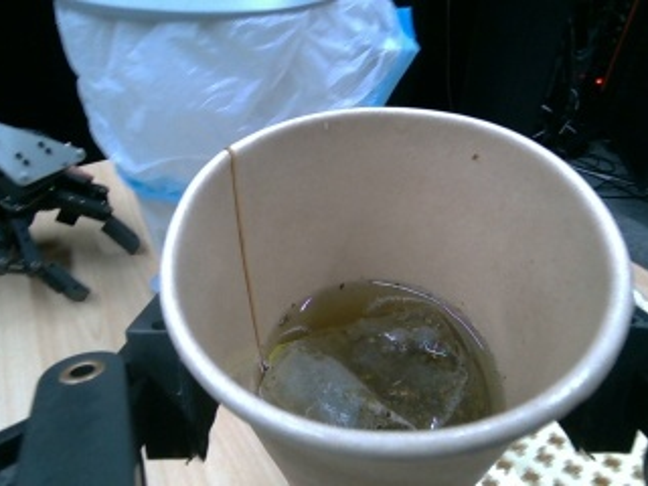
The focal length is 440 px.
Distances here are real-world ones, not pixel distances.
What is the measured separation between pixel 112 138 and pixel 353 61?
0.554 feet

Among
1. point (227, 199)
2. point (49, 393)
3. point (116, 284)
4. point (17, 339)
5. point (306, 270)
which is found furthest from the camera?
point (116, 284)

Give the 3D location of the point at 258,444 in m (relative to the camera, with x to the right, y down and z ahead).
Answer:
(-0.044, 0.135, 0.296)

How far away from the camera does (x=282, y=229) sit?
0.319ft

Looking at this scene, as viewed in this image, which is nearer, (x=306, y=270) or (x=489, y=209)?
(x=489, y=209)

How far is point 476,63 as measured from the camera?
1.511 m

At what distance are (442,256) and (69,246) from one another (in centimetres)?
46.3

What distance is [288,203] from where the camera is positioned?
95 mm

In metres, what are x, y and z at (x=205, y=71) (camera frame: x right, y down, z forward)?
(-0.064, -0.093, 0.240)

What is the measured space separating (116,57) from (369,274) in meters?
0.220

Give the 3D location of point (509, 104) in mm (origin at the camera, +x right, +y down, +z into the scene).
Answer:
(668, -500, 1561)

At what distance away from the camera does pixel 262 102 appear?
25.4cm

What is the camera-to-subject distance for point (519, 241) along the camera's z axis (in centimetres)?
8.6

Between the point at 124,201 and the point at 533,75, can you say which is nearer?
the point at 124,201

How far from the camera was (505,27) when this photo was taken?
55.29 inches

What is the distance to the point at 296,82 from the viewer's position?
10.15 inches

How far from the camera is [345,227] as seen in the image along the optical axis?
0.350 feet

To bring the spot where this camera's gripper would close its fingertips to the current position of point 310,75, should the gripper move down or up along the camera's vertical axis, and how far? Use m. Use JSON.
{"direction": "up", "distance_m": 0.105}

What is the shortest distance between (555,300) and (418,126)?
4.2 centimetres

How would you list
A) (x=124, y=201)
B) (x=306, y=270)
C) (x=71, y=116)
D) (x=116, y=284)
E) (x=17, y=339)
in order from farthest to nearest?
(x=71, y=116)
(x=124, y=201)
(x=116, y=284)
(x=17, y=339)
(x=306, y=270)

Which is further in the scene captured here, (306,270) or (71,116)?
(71,116)

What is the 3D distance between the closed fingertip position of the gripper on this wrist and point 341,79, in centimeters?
18.9

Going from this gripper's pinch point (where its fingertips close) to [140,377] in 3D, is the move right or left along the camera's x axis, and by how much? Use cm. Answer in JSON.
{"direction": "left", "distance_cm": 4.1}

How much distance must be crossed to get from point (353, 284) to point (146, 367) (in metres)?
0.063

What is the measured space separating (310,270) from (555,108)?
194.5cm

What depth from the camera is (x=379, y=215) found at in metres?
0.104

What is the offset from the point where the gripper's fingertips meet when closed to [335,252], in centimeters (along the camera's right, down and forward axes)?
(-0.9, -0.4, 0.0)
